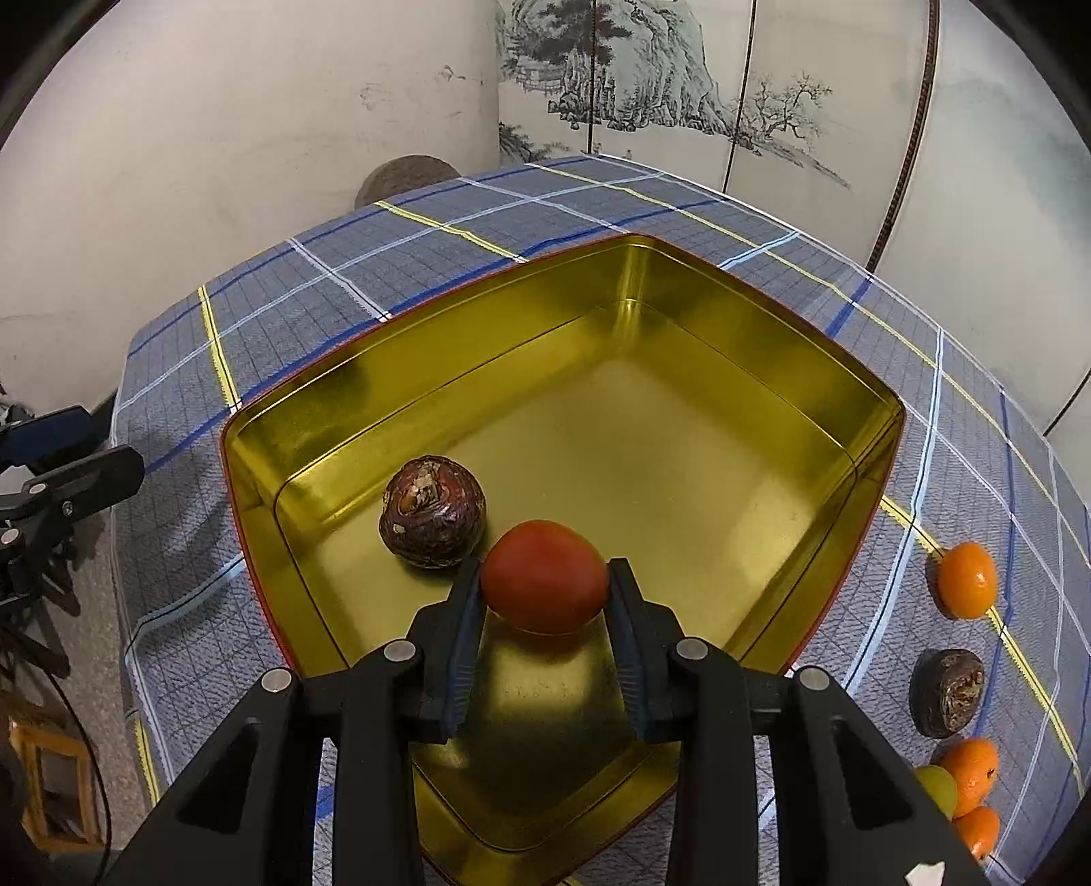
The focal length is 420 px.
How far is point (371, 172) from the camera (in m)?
1.16
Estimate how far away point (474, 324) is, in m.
0.18
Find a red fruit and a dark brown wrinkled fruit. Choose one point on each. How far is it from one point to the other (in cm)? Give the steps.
Red fruit: pixel (545, 576), depth ≈ 10.1 cm
Dark brown wrinkled fruit: pixel (432, 512), depth ≈ 13.3 cm
Offset across the image ≈ 3.8 cm
Depth offset = 13.3 − 10.1 = 3.2 cm
Total distance = √(offset across the image² + depth offset²) = √(3.8² + 3.2²) = 5.0 cm
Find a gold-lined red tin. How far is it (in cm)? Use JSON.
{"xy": [878, 422], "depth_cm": 14.9}
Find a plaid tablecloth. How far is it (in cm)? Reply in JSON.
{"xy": [354, 287], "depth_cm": 26.4}
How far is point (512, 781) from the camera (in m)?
0.10
